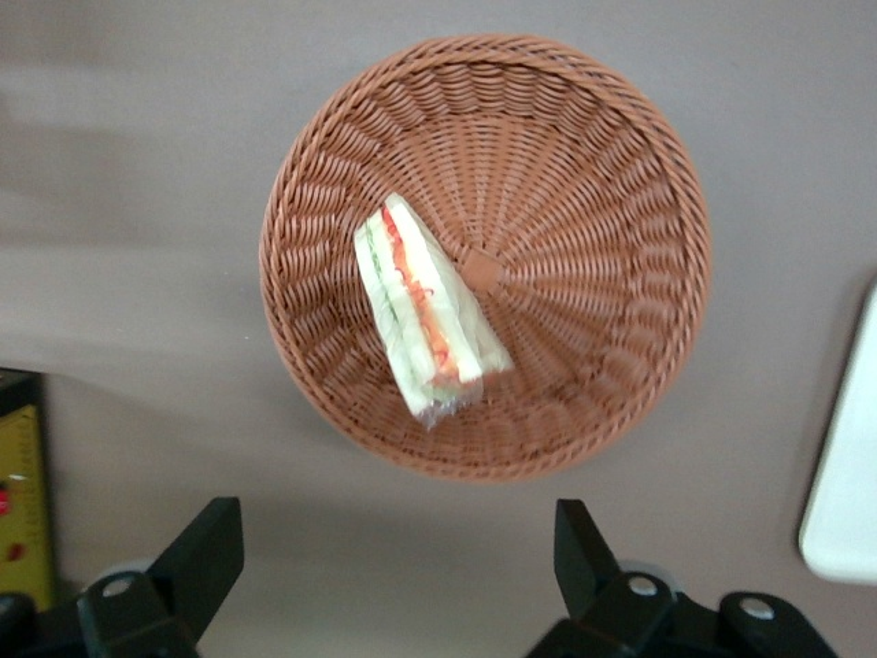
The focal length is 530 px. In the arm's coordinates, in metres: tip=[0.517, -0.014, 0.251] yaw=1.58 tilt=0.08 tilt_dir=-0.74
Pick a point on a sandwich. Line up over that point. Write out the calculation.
Sandwich: at (426, 322)
Where the gripper would land: (430, 379)
Gap right in the picture: about -0.004 m
Gap up in the picture: about 0.027 m
Picture right, in the arm's axes = (cos(yaw), sin(yaw)) = (cos(1.58), sin(1.58)) = (-0.009, 1.000)
Picture up, in the arm's axes = (-sin(yaw), cos(yaw)) = (-1.000, -0.009)
Move = gap right * picture right + gap up * picture up = -0.004 * (-0.009, 1.000) + 0.027 * (-1.000, -0.009) = (-0.027, -0.004) m
New position = tip + move = (0.517, -0.014) + (-0.027, -0.004) = (0.490, -0.018) m
Length of the move = sqrt((-0.027)^2 + (-0.004)^2) = 0.027 m
Already lined up (within 0.02 m)? 0.027 >= 0.02, so no
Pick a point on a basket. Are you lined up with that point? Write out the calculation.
Basket: at (617, 165)
Where the gripper would land: (430, 379)
Gap right in the picture: about 0.119 m
Gap up in the picture: about 0.119 m
Picture right, in the arm's axes = (cos(yaw), sin(yaw)) = (cos(1.58), sin(1.58)) = (-0.009, 1.000)
Picture up, in the arm's axes = (-sin(yaw), cos(yaw)) = (-1.000, -0.009)
Move = gap right * picture right + gap up * picture up = 0.119 * (-0.009, 1.000) + 0.119 * (-1.000, -0.009) = (-0.120, 0.118) m
New position = tip + move = (0.517, -0.014) + (-0.120, 0.118) = (0.397, 0.104) m
Length of the move = sqrt((-0.120)^2 + 0.118^2) = 0.168 m
Lined up (within 0.02 m)? 0.168 >= 0.02, so no
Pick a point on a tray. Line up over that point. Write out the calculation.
Tray: at (844, 494)
Where the gripper would land: (430, 379)
Gap right in the picture: about 0.328 m
Gap up in the picture: about -0.139 m
Picture right, in the arm's axes = (cos(yaw), sin(yaw)) = (cos(1.58), sin(1.58)) = (-0.009, 1.000)
Picture up, in the arm's axes = (-sin(yaw), cos(yaw)) = (-1.000, -0.009)
Move = gap right * picture right + gap up * picture up = 0.328 * (-0.009, 1.000) + (-0.139) * (-1.000, -0.009) = (0.136, 0.329) m
New position = tip + move = (0.517, -0.014) + (0.136, 0.329) = (0.653, 0.315) m
Length of the move = sqrt(0.136^2 + 0.329^2) = 0.356 m
Already lined up (within 0.02 m)? 0.356 >= 0.02, so no
